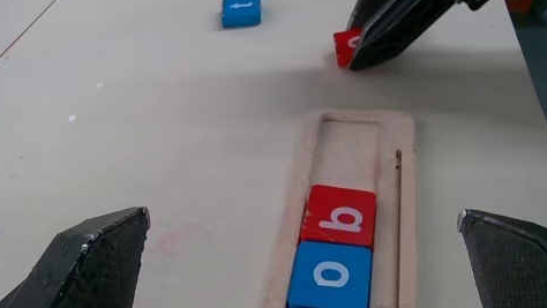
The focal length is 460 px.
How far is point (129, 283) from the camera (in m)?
0.089
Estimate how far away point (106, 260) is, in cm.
7.8
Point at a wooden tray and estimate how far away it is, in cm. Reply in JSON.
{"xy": [361, 150], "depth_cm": 23.2}
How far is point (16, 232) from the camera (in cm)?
21.4
